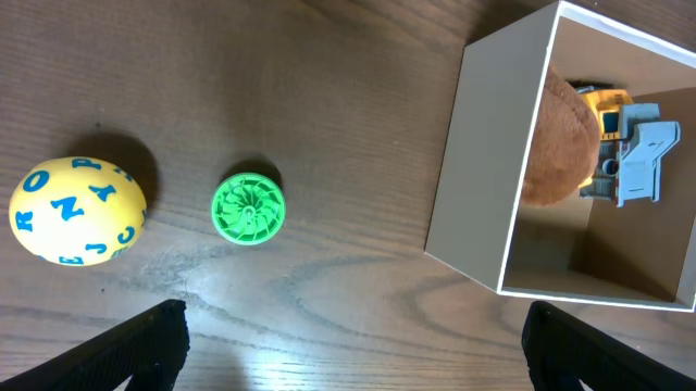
Would a right-to-left scan of this photo reach the green disc before the yellow lettered ball?
Yes
If this image were displayed normally, would the yellow lettered ball show up on the right or left half?
Left
